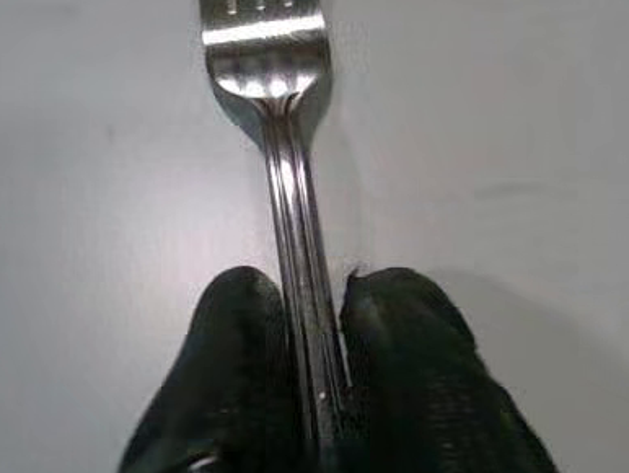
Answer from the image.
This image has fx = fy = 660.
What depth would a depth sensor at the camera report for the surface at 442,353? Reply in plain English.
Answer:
The surface at 442,353 sits about 0.073 metres away.
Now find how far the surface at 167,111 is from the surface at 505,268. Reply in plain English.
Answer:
About 0.065 metres apart.
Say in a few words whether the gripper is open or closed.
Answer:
Closed on a fork handle
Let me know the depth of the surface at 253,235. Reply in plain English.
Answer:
About 0.110 metres from the camera.
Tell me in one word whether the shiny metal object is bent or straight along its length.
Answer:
Straight
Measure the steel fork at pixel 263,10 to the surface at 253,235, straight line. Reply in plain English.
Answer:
About 0.041 metres.
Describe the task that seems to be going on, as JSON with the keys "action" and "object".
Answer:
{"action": "grasping", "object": "metal fork"}
